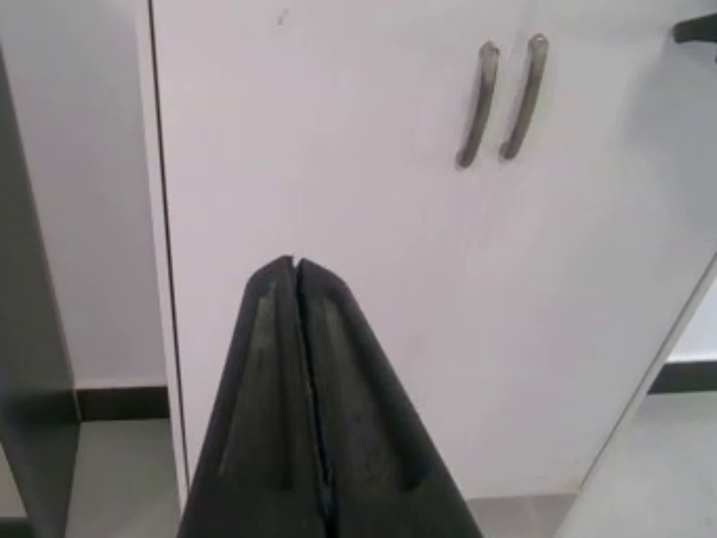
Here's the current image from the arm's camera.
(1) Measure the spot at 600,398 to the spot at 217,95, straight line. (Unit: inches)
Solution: 20.1 in
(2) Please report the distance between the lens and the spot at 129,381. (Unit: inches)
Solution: 37.6 in
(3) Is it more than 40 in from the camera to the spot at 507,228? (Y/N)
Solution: N
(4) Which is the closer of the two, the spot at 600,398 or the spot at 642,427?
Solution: The spot at 600,398
